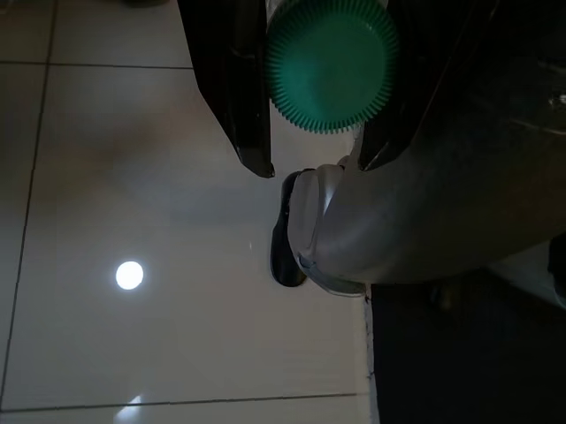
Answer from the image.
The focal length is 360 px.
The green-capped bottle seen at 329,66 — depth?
It's 7.0 centimeters away.
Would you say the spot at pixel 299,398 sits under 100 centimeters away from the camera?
yes
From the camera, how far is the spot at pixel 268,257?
56.6 centimeters from the camera.
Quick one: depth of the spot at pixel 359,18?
Roughly 6.2 centimeters from the viewpoint.
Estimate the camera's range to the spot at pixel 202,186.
56.9 centimeters from the camera.
